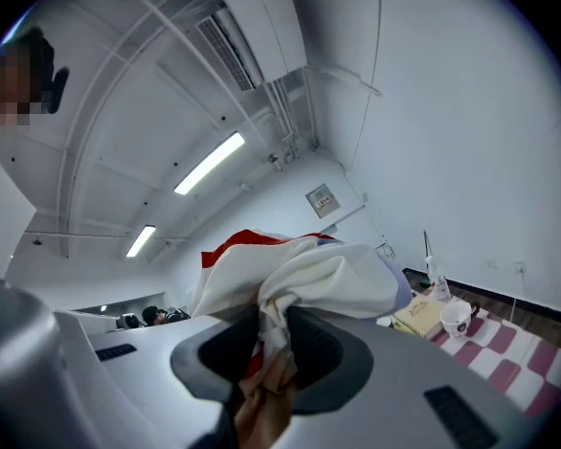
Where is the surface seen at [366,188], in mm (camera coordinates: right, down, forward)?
(1448, -630, 2250)

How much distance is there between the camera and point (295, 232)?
2811 millimetres

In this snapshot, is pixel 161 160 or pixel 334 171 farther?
pixel 334 171

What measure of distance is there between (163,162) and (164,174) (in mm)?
254

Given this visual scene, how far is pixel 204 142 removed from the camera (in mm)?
1979

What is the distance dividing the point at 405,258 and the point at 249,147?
3294 millimetres

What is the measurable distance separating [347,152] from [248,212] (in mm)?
2223

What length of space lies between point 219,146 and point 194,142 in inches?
28.09

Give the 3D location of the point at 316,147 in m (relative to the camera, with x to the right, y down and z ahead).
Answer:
(0.763, -1.628, 2.874)

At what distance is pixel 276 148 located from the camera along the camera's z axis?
2625 mm

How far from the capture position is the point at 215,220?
3320 mm

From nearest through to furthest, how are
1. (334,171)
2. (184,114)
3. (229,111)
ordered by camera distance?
1. (184,114)
2. (229,111)
3. (334,171)

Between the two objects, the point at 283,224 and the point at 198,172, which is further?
the point at 283,224

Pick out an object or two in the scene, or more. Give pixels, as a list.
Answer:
- white mug [456,318]
- yellow book [427,314]

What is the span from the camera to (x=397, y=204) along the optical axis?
165.8 cm

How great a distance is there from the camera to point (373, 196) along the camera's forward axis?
7.069 ft

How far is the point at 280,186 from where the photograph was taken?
9.853ft

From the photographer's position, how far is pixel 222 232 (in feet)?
10.62
